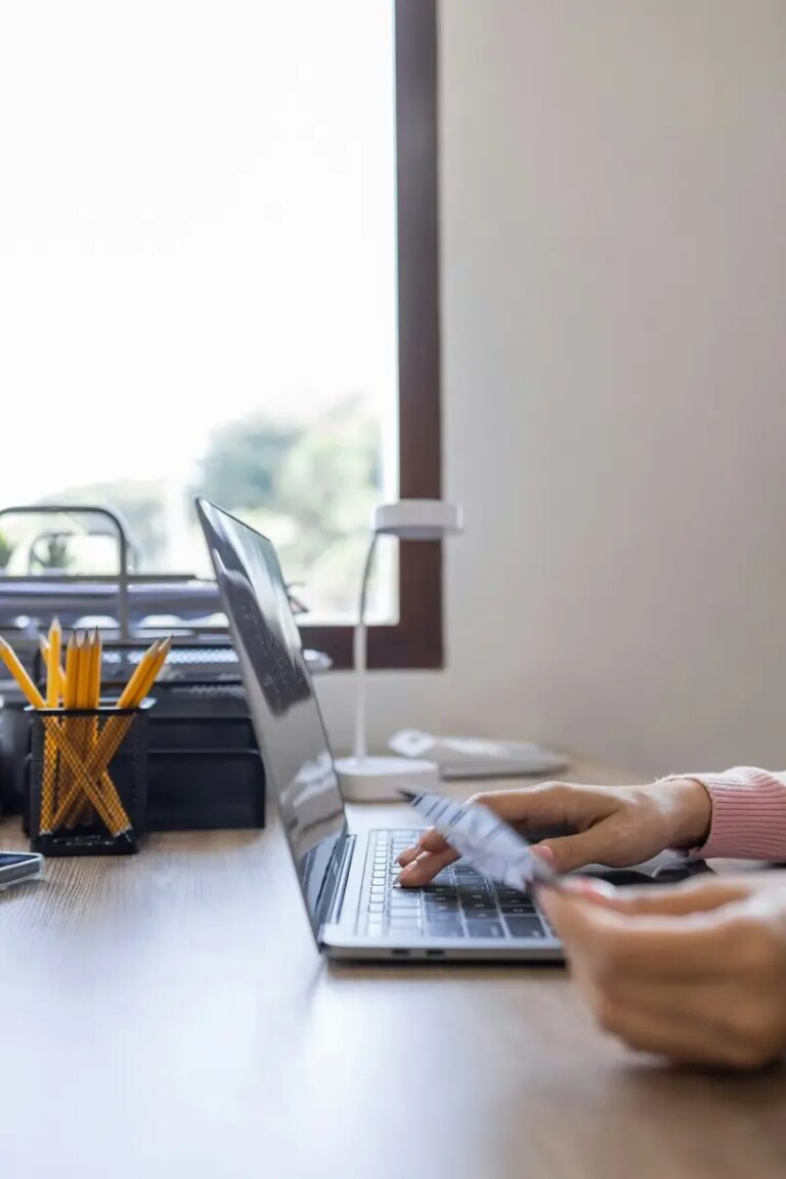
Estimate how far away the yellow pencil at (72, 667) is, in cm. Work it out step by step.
Opposite edges: (73, 634), (69, 709)
True size across the line of sight: about 6.5 cm
Size in the image = sqrt((73 - 69)^2 + (709 - 634)^2) = 75 px
Focal length: about 1130 px
Distance = focal length * true size / size in the image = 1130 * 6.5 / 75 = 97.9 cm
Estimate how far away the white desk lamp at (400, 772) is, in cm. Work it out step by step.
Opposite edges: (411, 499), (383, 803)
True size across the line of sight: about 36.4 cm
Size in the image = sqrt((411 - 383)^2 + (803 - 499)^2) = 305 px
Distance = focal length * true size / size in the image = 1130 * 36.4 / 305 = 134.9 cm
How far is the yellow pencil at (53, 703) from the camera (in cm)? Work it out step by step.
Opposite edges: (51, 624), (51, 831)
True size across the line of sight: about 17.4 cm
Size in the image = 831 - 624 = 207 px
Distance = focal length * true size / size in the image = 1130 * 17.4 / 207 = 95.0 cm
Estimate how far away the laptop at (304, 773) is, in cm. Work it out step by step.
Opposite edges: (196, 498), (535, 962)
True size across the line of sight: about 35.0 cm
Size in the image = sqrt((535 - 196)^2 + (962 - 498)^2) = 575 px
Distance = focal length * true size / size in the image = 1130 * 35.0 / 575 = 68.8 cm
